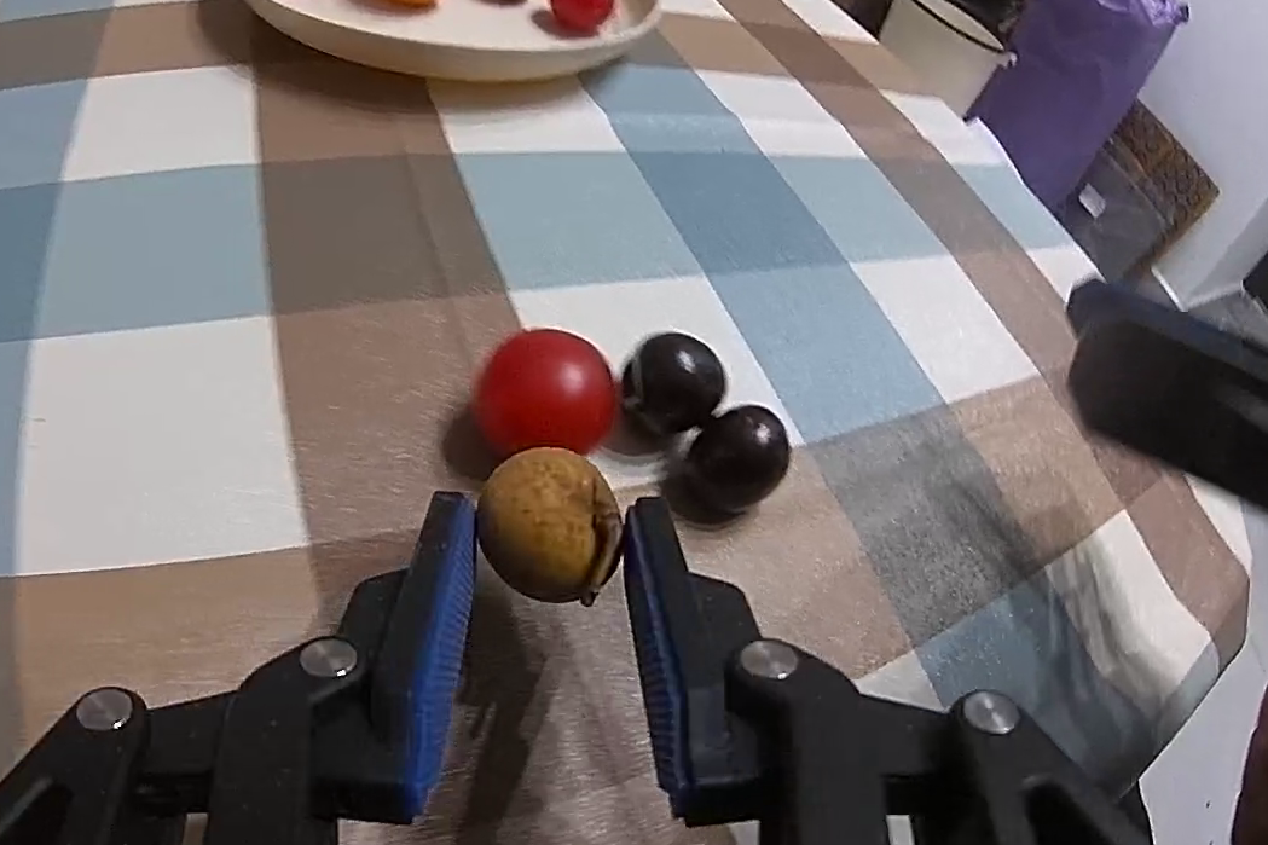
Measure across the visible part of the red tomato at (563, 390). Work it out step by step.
True size ≈ 3.4 cm
Edge pixels: (474, 392), (615, 390)
Size in the image = √((615 - 474)² + (392 - 390)²) = 141 px
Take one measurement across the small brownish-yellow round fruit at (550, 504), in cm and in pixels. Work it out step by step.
True size ≈ 2.7 cm
Edge pixels: (547, 601), (552, 447)
Size in the image = √((552 - 547)² + (601 - 447)²) = 154 px
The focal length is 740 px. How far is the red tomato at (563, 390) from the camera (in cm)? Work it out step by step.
Depth = focal length × true size / size in the image = 740 × 3.4 / 141 = 17.8 cm
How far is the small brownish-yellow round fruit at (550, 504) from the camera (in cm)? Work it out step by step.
Depth = focal length × true size / size in the image = 740 × 2.7 / 154 = 13.0 cm
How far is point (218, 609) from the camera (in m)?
0.144
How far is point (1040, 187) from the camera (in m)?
1.400
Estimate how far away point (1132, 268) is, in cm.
131.9
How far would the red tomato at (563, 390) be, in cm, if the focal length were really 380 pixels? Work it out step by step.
Depth = focal length × true size / size in the image = 380 × 3.4 / 141 = 9.2 cm
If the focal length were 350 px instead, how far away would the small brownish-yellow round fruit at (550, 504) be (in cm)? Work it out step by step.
Depth = focal length × true size / size in the image = 350 × 2.7 / 154 = 6.1 cm
